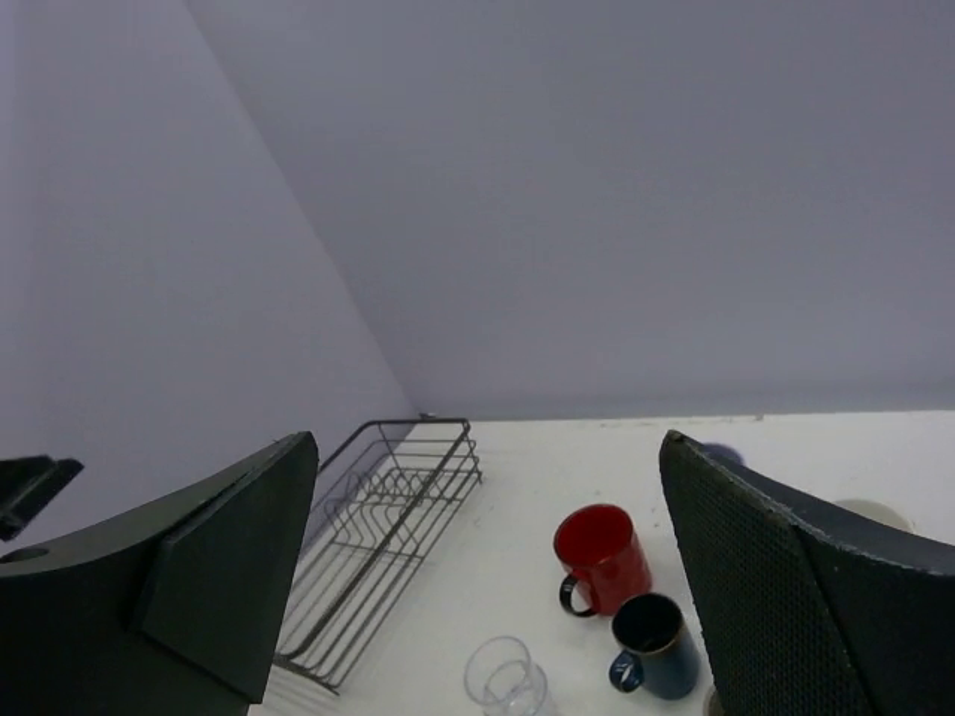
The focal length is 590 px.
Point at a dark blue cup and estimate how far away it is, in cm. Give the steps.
Location: (658, 660)
Edges: (618, 643), (694, 648)
Span in pixels = √((694 - 618)² + (648 - 643)²) = 76 px
True span ≈ 6.4 cm
Distance = focal length · true span / span in pixels = 590 · 6.4 / 76 = 49.7 cm
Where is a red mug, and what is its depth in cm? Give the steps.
Location: (605, 536)
Edges: (596, 504), (608, 615)
Span in pixels = √((608 - 596)² + (615 - 504)²) = 112 px
True span ≈ 11.6 cm
Distance = focal length · true span / span in pixels = 590 · 11.6 / 112 = 61.1 cm
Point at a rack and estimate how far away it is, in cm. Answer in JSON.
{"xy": [396, 491], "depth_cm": 100.5}
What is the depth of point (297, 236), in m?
1.026
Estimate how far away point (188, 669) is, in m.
0.087
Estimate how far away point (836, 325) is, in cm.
70.3
